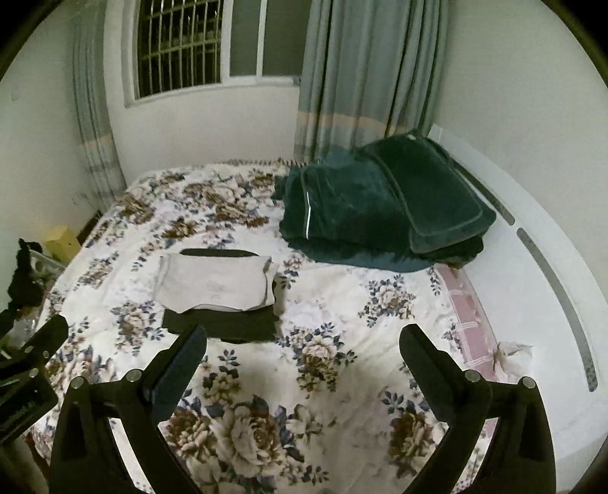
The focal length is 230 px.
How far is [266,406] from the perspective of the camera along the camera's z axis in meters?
0.479

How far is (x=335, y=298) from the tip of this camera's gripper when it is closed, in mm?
607

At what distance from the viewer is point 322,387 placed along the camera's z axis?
526 millimetres

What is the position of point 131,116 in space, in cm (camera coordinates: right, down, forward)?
(-129.6, -109.1, 121.1)

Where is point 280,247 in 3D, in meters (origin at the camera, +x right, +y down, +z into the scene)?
(-0.069, -0.038, 0.845)

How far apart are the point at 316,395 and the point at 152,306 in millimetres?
552

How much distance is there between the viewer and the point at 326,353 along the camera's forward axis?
59.4 cm

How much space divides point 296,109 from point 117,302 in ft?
4.602

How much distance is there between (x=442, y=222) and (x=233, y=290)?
71.2 cm

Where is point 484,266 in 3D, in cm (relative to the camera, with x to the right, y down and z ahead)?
(76.7, 3.7, 75.1)

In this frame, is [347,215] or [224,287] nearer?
[224,287]

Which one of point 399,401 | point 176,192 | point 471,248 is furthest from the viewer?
point 176,192

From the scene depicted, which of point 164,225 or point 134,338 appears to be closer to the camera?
point 134,338

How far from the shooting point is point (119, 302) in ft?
2.002

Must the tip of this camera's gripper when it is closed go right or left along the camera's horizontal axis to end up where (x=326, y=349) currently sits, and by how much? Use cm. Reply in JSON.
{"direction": "right", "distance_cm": 7.3}

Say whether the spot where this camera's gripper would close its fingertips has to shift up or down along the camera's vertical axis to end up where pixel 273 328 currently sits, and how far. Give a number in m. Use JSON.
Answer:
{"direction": "down", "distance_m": 0.135}

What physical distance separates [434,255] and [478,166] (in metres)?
0.529

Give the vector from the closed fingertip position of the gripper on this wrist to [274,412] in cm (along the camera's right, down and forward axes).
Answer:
(-5.9, 33.1, 34.1)

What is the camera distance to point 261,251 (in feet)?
2.706

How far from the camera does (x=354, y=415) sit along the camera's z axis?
47.2 centimetres

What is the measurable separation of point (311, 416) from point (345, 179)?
2.575 feet

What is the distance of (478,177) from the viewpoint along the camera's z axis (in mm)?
816

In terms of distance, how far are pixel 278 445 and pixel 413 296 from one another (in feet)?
2.058

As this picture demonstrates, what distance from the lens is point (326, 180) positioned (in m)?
0.840

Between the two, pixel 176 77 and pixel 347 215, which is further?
pixel 176 77

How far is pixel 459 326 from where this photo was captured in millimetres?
661

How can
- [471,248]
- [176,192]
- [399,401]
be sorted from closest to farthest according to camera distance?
[399,401] < [471,248] < [176,192]
